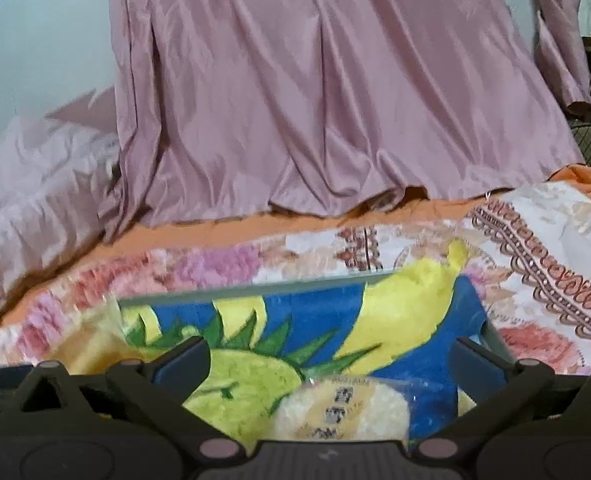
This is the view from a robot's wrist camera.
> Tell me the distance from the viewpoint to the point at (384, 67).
73.7 cm
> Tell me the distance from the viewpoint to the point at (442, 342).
25.2 cm
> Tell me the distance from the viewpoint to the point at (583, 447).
4.2 cm
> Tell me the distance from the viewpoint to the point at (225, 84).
82.5 cm
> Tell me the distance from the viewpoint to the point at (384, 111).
74.2 cm
